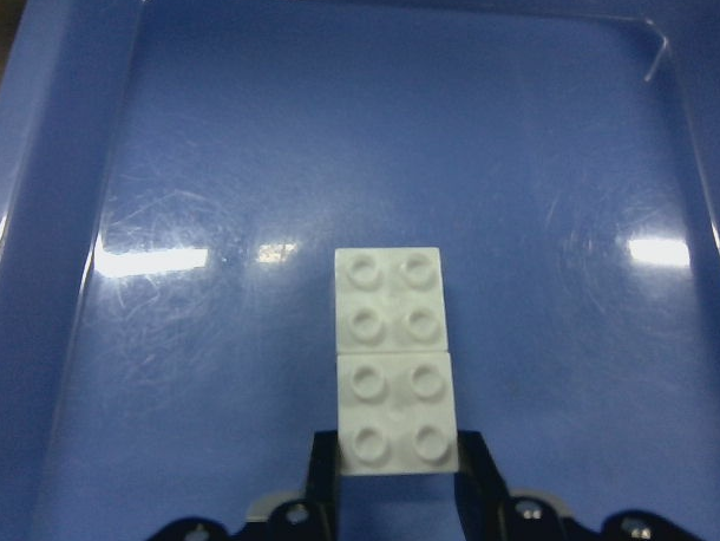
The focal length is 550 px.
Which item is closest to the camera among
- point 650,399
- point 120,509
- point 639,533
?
point 639,533

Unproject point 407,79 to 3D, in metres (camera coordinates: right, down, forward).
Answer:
(0.018, -0.074, 0.212)

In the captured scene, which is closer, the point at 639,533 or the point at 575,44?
the point at 639,533

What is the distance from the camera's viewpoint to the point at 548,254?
7.51 inches

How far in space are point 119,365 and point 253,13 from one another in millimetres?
144

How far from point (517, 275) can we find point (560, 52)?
101 mm

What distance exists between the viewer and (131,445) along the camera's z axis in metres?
0.16

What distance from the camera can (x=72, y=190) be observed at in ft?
0.57

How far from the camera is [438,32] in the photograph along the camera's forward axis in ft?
0.73

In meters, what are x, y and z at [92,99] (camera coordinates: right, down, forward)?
(-0.091, -0.058, 0.186)

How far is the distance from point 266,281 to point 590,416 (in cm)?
11.1

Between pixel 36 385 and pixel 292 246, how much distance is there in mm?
86

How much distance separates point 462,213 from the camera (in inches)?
7.63

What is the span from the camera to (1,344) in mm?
146

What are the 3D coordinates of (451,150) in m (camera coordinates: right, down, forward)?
(0.034, -0.044, 0.203)

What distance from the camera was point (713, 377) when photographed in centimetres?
18.0

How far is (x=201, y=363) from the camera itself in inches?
6.63

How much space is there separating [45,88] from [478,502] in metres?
0.17

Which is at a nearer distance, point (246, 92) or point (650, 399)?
point (650, 399)

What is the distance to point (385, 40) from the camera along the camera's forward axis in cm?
21.8

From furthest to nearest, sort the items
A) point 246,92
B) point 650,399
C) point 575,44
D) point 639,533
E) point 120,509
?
point 575,44 > point 246,92 > point 650,399 > point 120,509 > point 639,533

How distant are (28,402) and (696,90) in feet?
0.84

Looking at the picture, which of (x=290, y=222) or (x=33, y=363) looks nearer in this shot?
(x=33, y=363)
